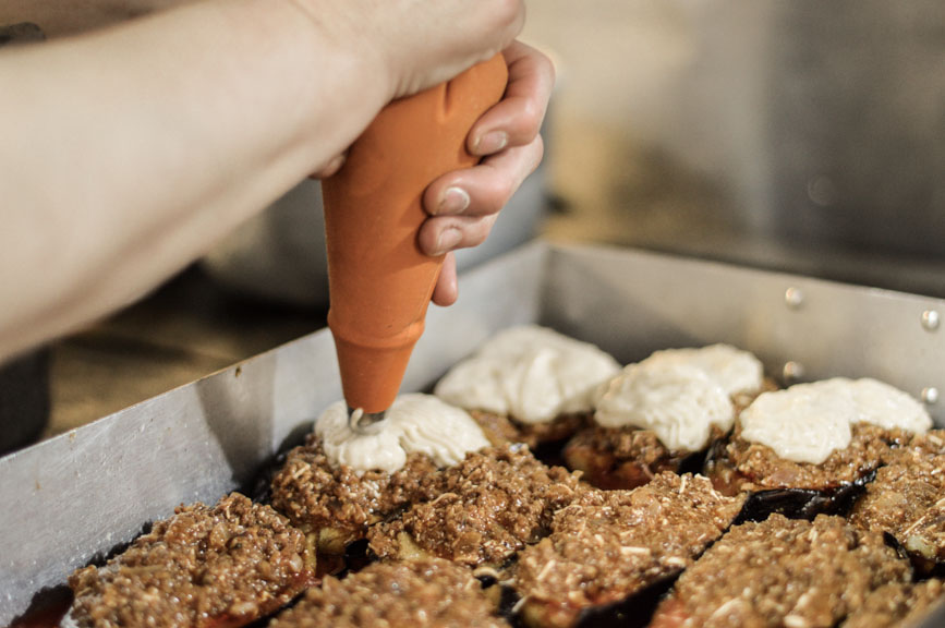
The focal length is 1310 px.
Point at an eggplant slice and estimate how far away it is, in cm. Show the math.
Pixel: (480, 510)
Edge pixels: (373, 550), (576, 475)
Size in pixels = sqrt((576 - 373)^2 + (550 - 475)^2) = 216 px
Actual size ≈ 7.0 cm
Distance = focal length * actual size / size in pixels = 1310 * 7.0 / 216 = 42.5 cm
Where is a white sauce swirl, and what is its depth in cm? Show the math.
Pixel: (826, 417)
Edge pixels: (741, 427), (920, 403)
Size in pixels = sqrt((920 - 741)^2 + (427 - 403)^2) = 181 px
Actual size ≈ 6.5 cm
Distance = focal length * actual size / size in pixels = 1310 * 6.5 / 181 = 47.0 cm
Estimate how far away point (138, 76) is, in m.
0.308
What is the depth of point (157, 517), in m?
0.423
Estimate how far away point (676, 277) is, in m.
0.559
